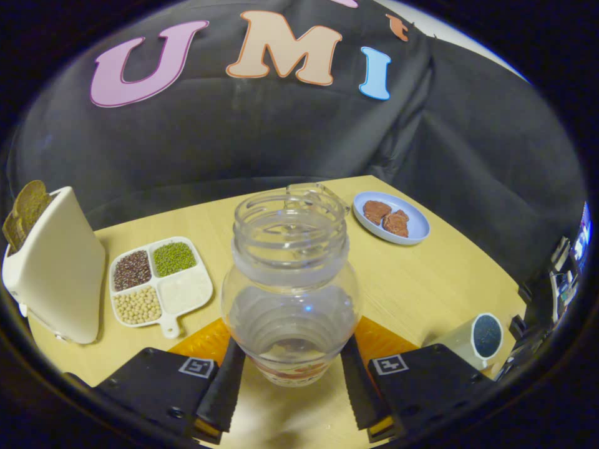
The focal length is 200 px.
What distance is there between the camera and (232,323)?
8.1 cm

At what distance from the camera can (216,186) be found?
1.650 feet

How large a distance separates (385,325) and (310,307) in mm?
229

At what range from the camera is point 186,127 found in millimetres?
368

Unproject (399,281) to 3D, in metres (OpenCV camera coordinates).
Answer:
(0.170, 0.109, 0.304)

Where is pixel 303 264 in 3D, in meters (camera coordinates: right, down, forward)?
(0.001, 0.016, 0.069)

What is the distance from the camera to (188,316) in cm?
18.4

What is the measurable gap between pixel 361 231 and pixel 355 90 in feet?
1.82

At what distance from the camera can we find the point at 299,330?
0.07m

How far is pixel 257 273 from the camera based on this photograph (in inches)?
2.81

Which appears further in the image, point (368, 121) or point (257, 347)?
point (368, 121)

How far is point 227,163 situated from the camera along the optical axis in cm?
48.4

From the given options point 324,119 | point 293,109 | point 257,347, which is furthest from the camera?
point 324,119

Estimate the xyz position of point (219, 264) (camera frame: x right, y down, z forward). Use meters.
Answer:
(-0.109, 0.062, 0.260)

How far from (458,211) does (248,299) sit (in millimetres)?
1133

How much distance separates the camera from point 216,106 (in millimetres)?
373

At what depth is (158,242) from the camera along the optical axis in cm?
23.9

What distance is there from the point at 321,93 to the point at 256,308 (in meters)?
0.64

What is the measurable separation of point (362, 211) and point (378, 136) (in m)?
0.47

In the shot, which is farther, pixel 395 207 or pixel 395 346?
pixel 395 207

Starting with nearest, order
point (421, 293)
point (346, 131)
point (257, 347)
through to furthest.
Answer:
point (257, 347), point (421, 293), point (346, 131)

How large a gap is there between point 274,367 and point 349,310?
55 millimetres

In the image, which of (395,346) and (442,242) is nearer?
(395,346)
